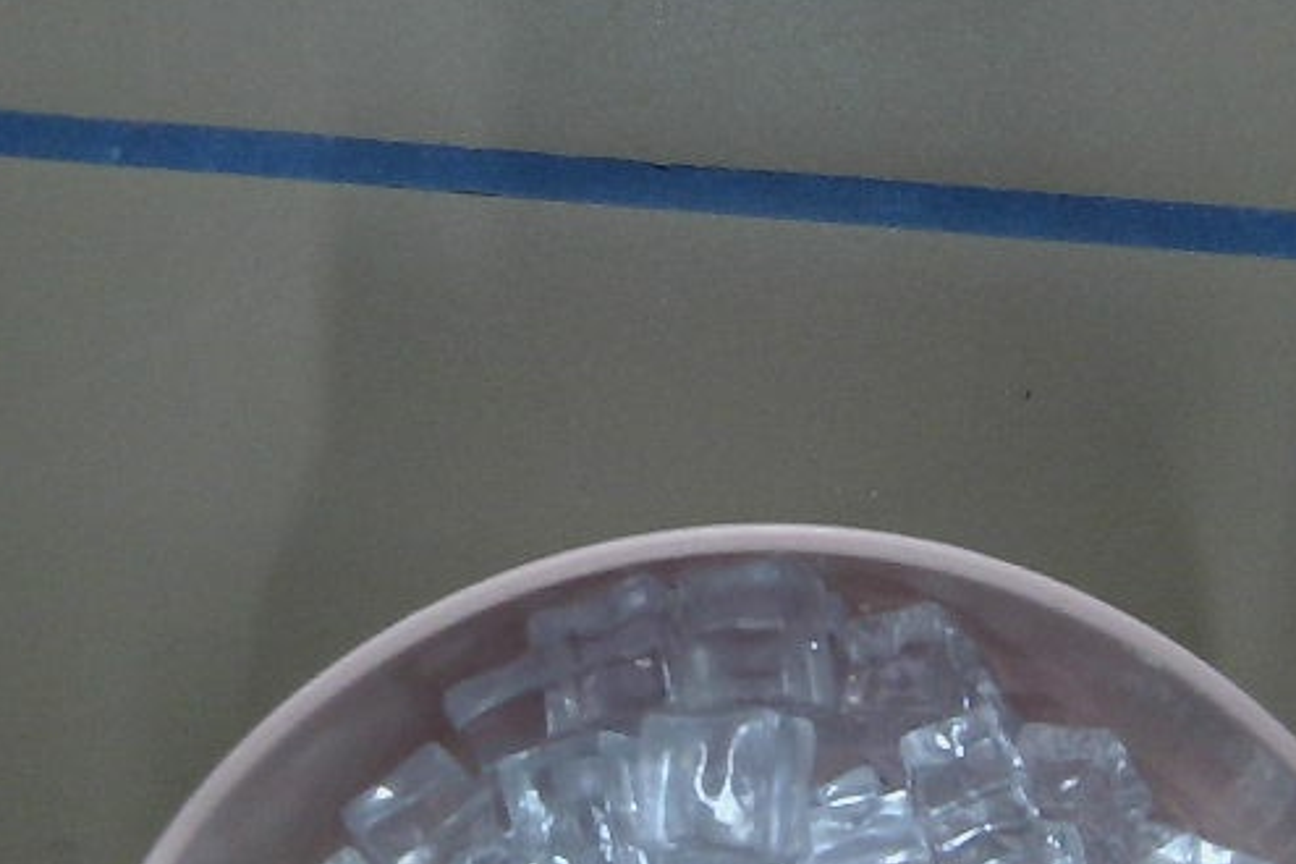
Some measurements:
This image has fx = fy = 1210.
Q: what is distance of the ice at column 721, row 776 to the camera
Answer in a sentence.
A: By my estimate, the ice at column 721, row 776 is 20 cm from the camera.
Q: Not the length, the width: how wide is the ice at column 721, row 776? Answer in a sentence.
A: In reality, the ice at column 721, row 776 is 3 cm wide.
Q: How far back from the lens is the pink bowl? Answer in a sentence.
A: The range from the camera to the pink bowl is 18 cm.
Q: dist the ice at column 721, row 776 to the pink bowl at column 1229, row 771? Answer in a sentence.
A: From the ice at column 721, row 776 to the pink bowl at column 1229, row 771 it is 8 cm.
